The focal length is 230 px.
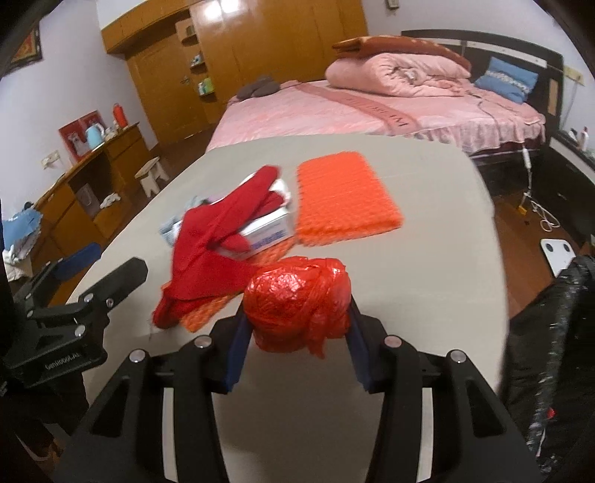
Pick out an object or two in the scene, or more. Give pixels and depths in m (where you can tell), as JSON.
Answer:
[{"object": "crumpled red plastic bag", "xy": [297, 306], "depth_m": 0.096}, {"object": "orange mesh mat", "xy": [345, 200]}, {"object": "glove", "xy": [219, 237], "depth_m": 0.164}, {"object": "grey table", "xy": [427, 230], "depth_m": 0.196}, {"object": "black bag", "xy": [550, 352]}]

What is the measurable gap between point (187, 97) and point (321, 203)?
143.57 inches

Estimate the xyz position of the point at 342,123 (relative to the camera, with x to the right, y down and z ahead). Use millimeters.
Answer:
(137, -373, 627)

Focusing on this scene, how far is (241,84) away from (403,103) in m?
2.517

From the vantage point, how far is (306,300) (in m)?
0.096

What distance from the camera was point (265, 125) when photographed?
28.96 inches

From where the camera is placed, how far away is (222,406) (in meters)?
0.121

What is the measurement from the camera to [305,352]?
0.144 m

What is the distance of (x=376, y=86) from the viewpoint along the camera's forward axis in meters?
0.806

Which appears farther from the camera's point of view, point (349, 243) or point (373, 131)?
point (373, 131)

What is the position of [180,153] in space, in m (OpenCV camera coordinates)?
(-1.517, -1.159, 2.491)

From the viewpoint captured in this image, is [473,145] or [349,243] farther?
[473,145]

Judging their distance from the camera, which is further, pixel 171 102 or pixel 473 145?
pixel 171 102

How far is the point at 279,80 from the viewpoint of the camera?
7.979 ft

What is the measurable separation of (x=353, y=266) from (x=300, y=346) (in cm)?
9.8

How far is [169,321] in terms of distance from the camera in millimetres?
169

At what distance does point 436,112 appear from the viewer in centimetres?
64.7

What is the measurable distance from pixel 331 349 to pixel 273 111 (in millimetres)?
1007
